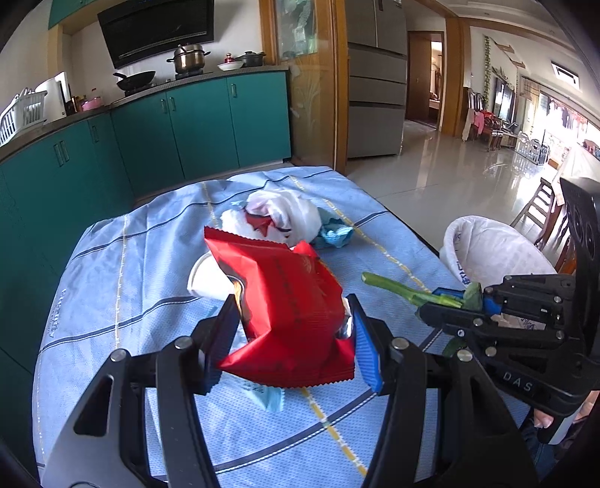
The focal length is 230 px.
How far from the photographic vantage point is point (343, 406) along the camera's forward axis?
0.429 feet

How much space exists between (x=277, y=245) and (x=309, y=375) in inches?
2.60

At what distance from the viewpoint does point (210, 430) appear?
117mm

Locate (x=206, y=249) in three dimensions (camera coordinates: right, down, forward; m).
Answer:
(-0.105, 0.010, 0.274)

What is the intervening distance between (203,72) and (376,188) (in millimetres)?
1647

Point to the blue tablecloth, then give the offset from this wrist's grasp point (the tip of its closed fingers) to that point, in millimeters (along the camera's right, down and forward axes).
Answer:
[124,285], offset (-205, 20, 97)

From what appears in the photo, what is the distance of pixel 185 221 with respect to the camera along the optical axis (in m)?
0.30

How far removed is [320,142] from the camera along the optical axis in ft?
4.22

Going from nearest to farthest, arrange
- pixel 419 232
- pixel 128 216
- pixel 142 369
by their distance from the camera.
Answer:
pixel 142 369, pixel 128 216, pixel 419 232

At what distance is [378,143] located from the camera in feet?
5.81

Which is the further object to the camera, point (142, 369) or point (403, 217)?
point (403, 217)

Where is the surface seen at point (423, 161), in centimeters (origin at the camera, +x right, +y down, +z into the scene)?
(130.4, -78.1, 189.1)

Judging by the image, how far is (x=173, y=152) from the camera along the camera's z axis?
1380 mm

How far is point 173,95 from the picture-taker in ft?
3.74

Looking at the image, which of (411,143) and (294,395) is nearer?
(294,395)

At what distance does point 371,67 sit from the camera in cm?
130.7

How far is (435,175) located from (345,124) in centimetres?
98.7

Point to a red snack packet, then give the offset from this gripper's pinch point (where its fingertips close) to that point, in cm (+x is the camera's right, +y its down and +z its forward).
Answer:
(285, 308), offset (-0.2, -1.0, -4.8)

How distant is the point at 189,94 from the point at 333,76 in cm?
92.6
